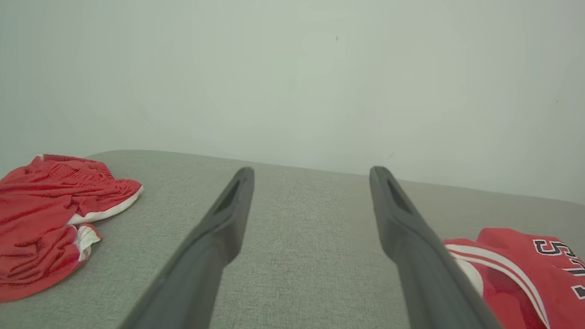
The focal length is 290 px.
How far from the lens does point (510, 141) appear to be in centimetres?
67.3

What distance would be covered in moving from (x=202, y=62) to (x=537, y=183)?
35.56 inches

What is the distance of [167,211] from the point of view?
0.35m

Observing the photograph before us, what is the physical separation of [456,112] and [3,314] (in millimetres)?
794

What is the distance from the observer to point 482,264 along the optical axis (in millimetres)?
258

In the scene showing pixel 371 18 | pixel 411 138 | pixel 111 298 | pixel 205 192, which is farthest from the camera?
pixel 411 138

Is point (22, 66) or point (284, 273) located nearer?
point (284, 273)

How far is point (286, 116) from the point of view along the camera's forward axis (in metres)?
0.66

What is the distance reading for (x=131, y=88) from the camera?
649mm

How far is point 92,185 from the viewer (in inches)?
13.49

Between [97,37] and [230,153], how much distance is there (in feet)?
1.22

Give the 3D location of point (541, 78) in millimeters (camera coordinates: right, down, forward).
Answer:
(589, -204, 622)

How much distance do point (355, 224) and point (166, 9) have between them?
57.5cm

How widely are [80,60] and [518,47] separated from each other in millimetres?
976

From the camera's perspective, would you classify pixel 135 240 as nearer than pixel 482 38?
Yes

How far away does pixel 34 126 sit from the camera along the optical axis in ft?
2.25

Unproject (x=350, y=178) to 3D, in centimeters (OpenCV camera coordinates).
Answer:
(10.8, 2.6, 51.9)

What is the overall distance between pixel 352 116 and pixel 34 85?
72.8 cm

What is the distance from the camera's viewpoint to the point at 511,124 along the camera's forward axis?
658 mm

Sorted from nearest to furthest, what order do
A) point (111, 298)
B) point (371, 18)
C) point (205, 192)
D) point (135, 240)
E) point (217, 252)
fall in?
point (217, 252) → point (111, 298) → point (135, 240) → point (205, 192) → point (371, 18)

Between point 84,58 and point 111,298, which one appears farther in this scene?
point 84,58

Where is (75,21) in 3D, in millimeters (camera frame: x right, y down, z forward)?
(-454, -300, 604)

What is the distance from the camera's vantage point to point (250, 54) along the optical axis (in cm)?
62.0
